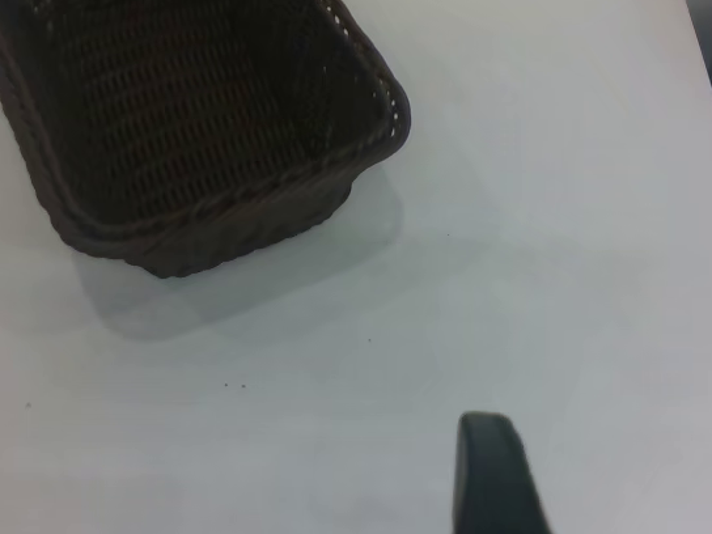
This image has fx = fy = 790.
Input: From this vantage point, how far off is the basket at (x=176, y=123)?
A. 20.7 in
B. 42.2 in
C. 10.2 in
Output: A. 20.7 in
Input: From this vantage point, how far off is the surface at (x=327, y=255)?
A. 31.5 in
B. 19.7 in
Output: B. 19.7 in
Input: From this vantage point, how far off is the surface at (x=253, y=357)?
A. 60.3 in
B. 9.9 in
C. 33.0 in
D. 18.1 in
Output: D. 18.1 in
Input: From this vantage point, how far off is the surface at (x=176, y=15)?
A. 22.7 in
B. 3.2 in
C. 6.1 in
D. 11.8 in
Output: A. 22.7 in
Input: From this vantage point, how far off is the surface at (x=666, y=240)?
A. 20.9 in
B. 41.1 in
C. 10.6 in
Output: A. 20.9 in
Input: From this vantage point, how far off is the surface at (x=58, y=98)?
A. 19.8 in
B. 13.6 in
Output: A. 19.8 in
